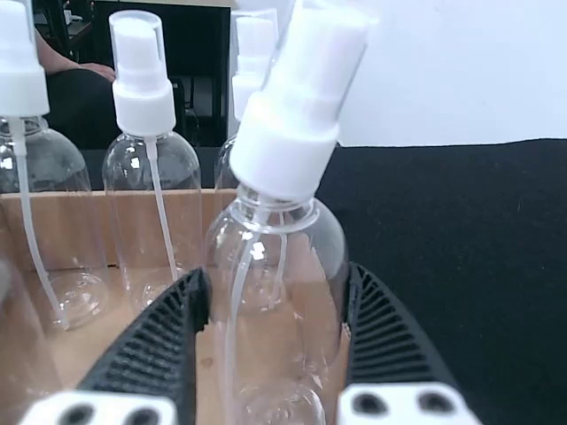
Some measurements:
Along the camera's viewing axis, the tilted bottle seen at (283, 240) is 4.2 inches out.
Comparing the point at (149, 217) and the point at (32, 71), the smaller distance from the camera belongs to the point at (32, 71).
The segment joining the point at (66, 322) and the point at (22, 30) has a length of 5.4 inches.
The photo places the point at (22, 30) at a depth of 5.9 inches.
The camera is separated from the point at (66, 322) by 8.2 inches.
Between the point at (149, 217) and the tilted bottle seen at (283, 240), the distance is 4.0 inches.
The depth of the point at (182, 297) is 4.5 inches.
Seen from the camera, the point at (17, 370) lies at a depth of 7.1 inches.
